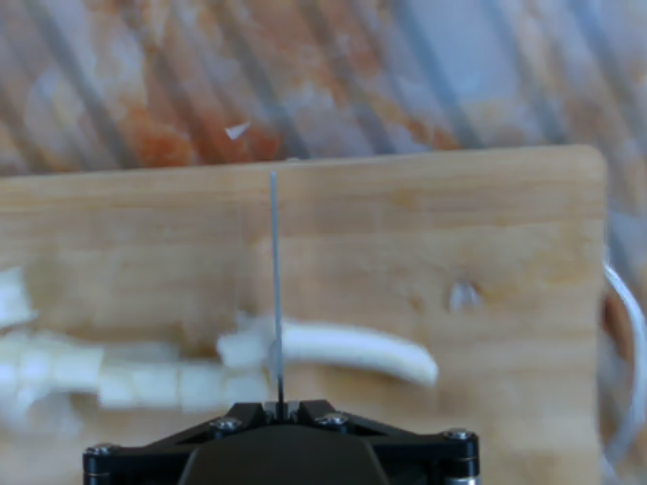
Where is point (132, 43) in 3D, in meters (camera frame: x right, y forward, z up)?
(-0.099, 0.313, 0.103)

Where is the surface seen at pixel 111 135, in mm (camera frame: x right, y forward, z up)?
(-112, 316, 56)

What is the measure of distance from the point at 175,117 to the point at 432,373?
0.19 meters

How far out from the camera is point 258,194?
30.7 centimetres

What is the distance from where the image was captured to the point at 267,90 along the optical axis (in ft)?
1.05

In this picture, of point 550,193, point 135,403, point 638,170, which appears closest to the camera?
point 135,403

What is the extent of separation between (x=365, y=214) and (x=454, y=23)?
0.11 metres

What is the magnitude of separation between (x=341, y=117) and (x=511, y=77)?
3.59 inches

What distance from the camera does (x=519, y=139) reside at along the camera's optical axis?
1.084 feet

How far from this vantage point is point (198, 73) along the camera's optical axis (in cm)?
31.7

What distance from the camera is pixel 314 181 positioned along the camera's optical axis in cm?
30.8

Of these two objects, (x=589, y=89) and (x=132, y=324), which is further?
(x=589, y=89)

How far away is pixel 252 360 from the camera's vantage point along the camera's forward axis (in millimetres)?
299

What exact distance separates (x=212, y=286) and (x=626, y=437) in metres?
0.24

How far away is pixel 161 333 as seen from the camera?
308mm

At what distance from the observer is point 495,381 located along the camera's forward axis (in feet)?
1.06

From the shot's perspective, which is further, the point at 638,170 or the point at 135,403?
the point at 638,170

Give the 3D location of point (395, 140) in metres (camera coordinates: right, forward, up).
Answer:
(0.038, 0.327, 0.054)

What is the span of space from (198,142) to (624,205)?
0.23 metres

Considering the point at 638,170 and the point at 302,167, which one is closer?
the point at 302,167

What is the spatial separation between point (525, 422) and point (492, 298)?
0.07 metres

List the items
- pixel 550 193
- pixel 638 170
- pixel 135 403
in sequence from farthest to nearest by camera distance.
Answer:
pixel 638 170
pixel 550 193
pixel 135 403

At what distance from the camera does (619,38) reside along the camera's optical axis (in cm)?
32.9
